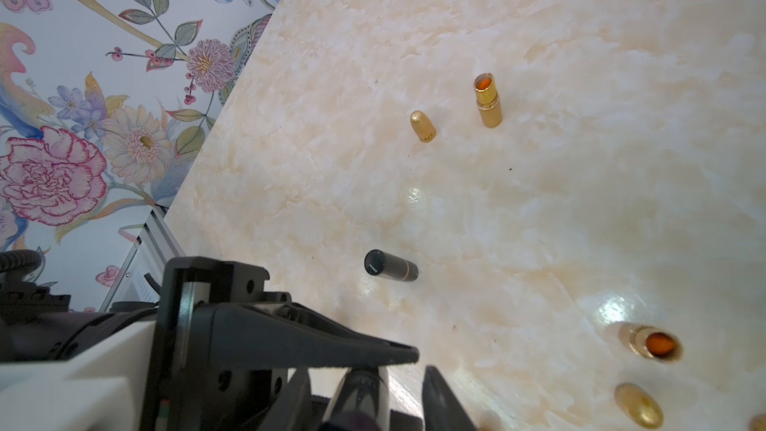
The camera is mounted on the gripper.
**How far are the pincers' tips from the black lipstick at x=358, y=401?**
0.2 inches

